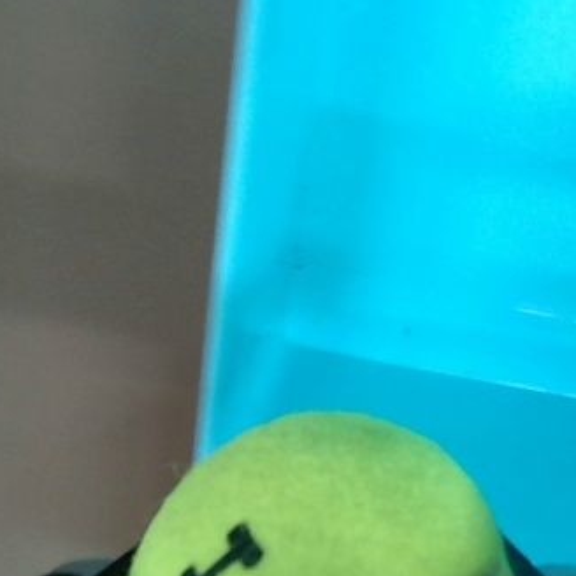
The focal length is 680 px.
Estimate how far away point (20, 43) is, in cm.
26.2
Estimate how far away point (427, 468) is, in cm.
10.8
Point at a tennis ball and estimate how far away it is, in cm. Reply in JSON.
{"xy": [325, 555], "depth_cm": 9.1}
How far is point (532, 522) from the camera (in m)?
0.26
